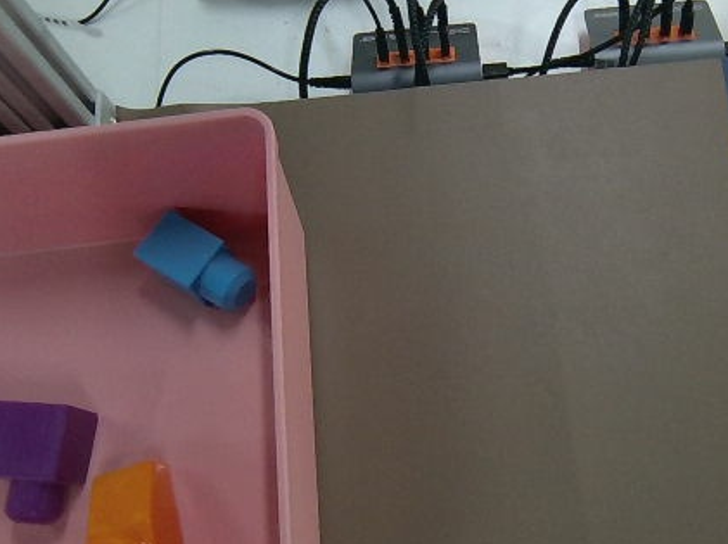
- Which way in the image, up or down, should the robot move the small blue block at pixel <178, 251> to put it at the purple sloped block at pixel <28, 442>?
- down
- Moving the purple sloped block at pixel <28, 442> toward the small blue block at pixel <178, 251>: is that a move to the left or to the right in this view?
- right
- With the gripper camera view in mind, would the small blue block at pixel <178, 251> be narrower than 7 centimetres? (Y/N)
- Y
